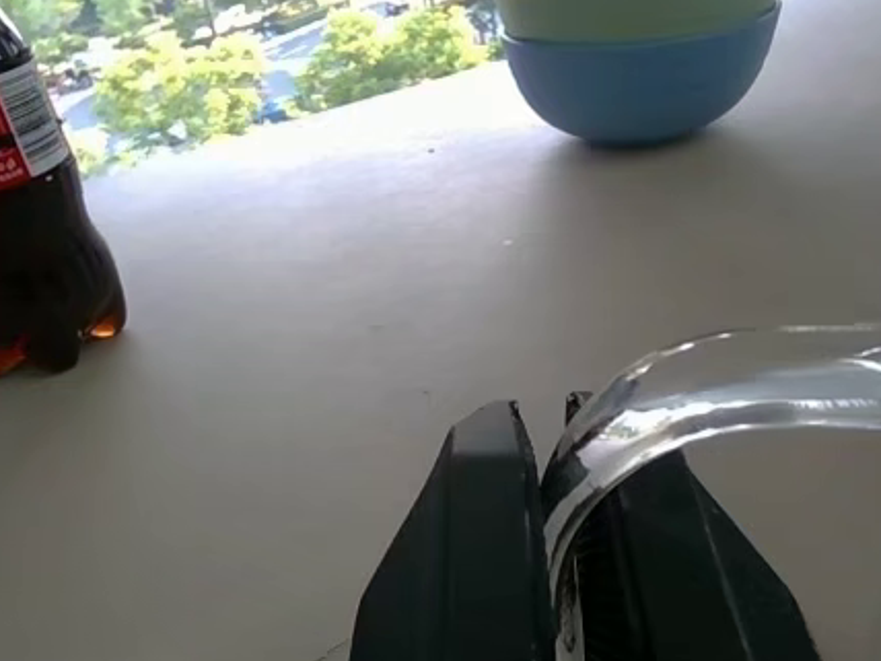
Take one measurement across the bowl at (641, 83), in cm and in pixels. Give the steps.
Physical size ≈ 11.2 cm
Edge pixels: (526, 97), (761, 69)
Size in pixels = √((761 − 526)² + (97 − 69)²) = 237 px
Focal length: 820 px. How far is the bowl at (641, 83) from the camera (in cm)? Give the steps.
Depth = focal length × physical size / size in pixels = 820 × 11.2 / 237 = 38.8 cm
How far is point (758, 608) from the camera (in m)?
0.065
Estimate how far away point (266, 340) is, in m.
0.275
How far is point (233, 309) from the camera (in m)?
0.299
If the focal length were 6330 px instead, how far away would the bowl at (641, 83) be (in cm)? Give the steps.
Depth = focal length × physical size / size in pixels = 6330 × 11.2 / 237 = 299.1 cm
